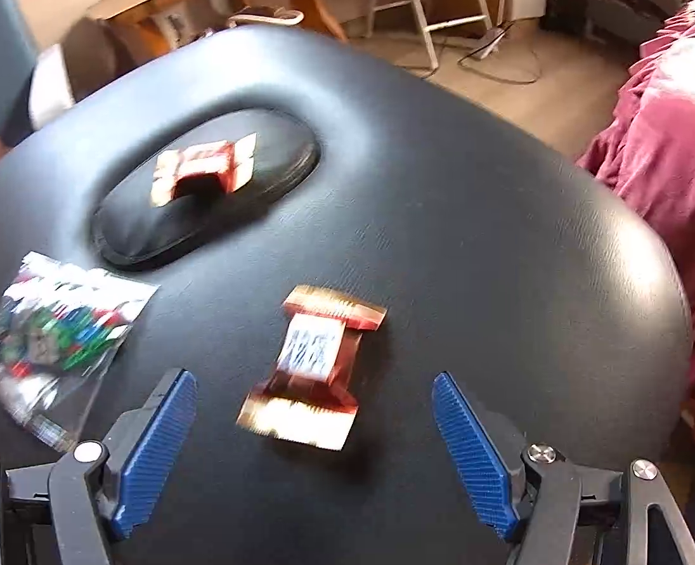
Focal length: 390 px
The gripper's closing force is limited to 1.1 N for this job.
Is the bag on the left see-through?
Yes, it's clear plastic.
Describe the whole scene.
Two red and gold wrapped items rest on a black, leather-like padded surface, one of them on a raised oval part. A clear bag of small colourful pieces lies on the left, and two gripper fingers with blue pads reach in from the bottom. Behind are a wooden floor, some furniture legs and a pinkish-red cloth on the right.
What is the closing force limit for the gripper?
1.1 N
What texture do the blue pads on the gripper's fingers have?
Fine parallel ridges
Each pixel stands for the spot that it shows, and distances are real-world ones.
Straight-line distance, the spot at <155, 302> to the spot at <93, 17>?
About 81.5 cm
